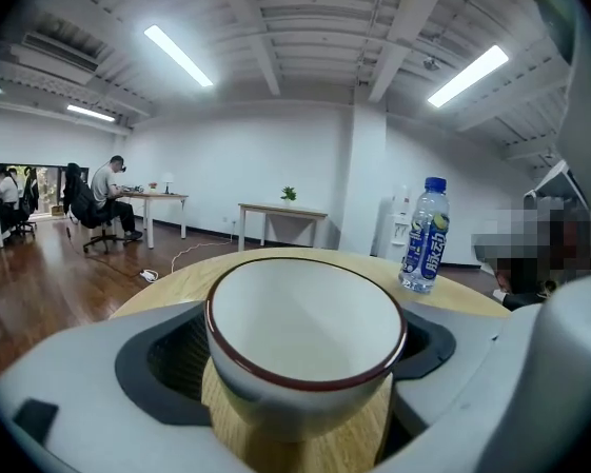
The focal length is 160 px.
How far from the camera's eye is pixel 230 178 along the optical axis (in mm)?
2638

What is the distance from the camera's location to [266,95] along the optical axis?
7.110 ft

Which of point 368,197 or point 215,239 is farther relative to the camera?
point 215,239

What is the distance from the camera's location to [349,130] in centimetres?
221.4

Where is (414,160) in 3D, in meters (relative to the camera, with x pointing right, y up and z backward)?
(2.047, 1.270, -2.172)

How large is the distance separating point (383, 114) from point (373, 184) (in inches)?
47.91

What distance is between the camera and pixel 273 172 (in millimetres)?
2525

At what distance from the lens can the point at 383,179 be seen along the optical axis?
232.1 cm

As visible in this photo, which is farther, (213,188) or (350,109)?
(213,188)

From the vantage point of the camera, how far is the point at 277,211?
5.355 ft

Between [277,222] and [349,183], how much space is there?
1.338m

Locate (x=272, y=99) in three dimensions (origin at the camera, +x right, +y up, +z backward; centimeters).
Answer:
(-41.0, 234.8, -217.9)

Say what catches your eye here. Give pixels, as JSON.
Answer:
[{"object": "cup", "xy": [303, 328]}]

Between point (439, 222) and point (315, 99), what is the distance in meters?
2.943

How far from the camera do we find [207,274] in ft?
0.859

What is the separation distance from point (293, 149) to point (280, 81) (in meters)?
1.227

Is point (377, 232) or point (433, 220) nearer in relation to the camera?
point (433, 220)

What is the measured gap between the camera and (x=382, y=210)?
7.978 feet
